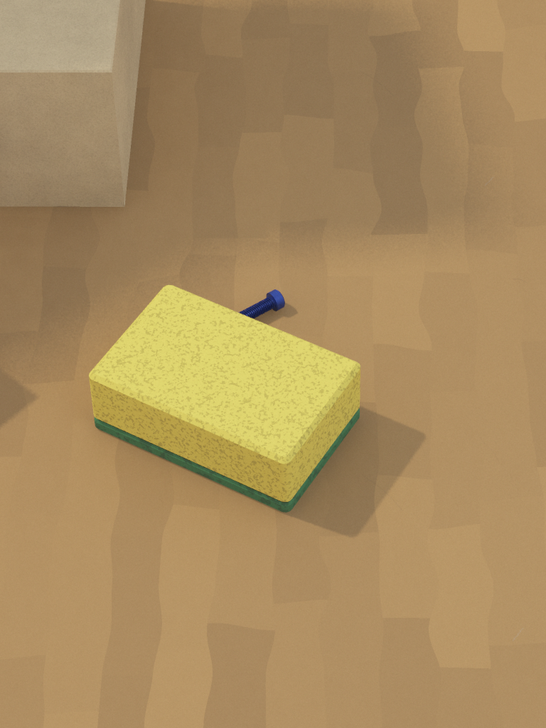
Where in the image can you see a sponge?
[226,397]

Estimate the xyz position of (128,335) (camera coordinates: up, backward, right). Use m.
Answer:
(0.012, -0.928, -0.063)

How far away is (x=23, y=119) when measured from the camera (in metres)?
0.992

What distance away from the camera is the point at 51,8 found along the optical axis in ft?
3.284

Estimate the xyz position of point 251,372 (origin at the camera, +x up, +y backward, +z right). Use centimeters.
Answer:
(-0.3, -91.2, -0.9)

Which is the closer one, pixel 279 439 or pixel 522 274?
pixel 279 439

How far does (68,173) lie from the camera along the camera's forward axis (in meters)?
1.017

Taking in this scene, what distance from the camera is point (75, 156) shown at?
1.009 m

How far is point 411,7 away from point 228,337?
0.939ft

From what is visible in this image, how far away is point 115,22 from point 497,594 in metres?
0.323

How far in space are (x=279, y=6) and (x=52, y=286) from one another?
0.757 ft

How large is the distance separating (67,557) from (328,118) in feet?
0.969

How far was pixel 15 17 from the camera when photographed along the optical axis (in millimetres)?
997

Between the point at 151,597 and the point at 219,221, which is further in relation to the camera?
the point at 219,221

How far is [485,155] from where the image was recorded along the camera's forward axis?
3.455 feet

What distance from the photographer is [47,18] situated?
99.6 cm

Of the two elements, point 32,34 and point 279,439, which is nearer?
point 279,439

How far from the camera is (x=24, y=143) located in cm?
100.4
